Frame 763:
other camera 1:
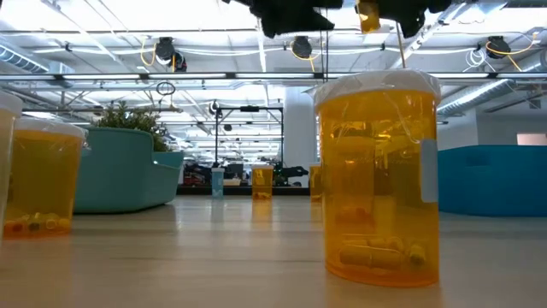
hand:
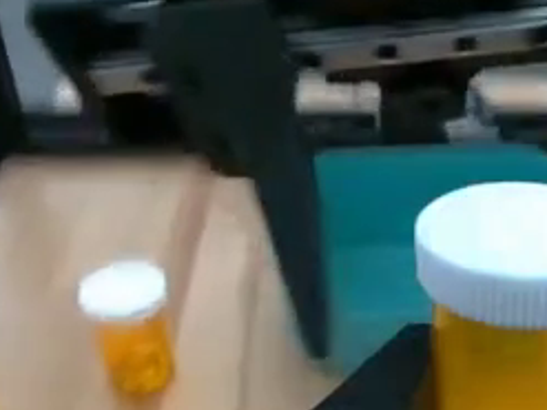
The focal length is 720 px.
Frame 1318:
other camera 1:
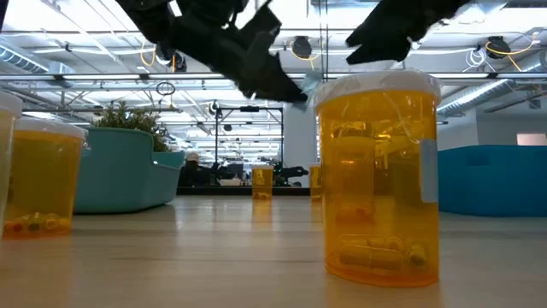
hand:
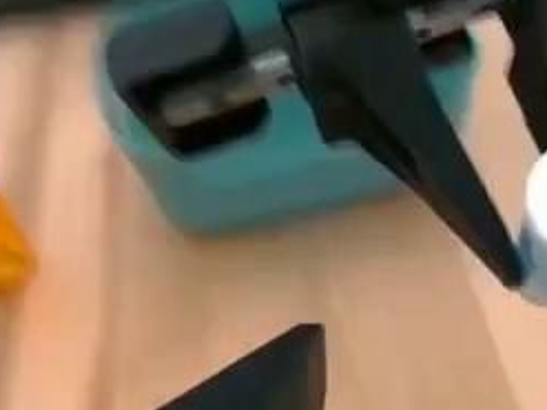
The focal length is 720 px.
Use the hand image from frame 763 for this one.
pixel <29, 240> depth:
58 centimetres
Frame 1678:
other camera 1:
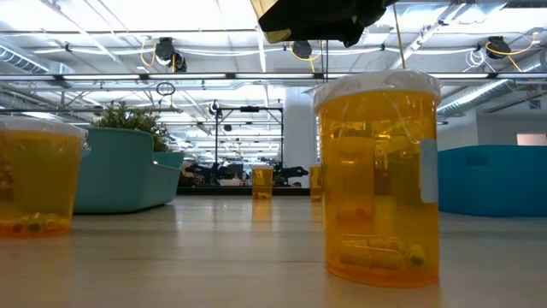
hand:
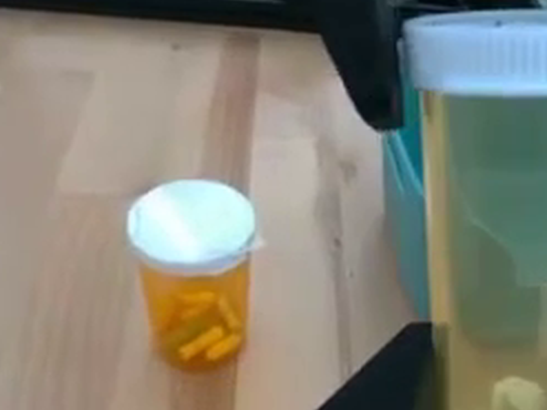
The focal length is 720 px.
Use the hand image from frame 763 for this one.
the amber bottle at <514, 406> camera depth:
8 centimetres
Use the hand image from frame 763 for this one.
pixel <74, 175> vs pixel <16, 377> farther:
Pixel <74, 175>
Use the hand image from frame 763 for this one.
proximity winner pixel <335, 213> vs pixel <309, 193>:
Pixel <309, 193>
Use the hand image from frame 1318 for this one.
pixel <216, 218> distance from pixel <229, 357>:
8 centimetres
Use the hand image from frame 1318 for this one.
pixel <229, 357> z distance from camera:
37 centimetres
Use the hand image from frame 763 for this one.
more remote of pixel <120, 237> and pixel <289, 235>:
Pixel <120, 237>
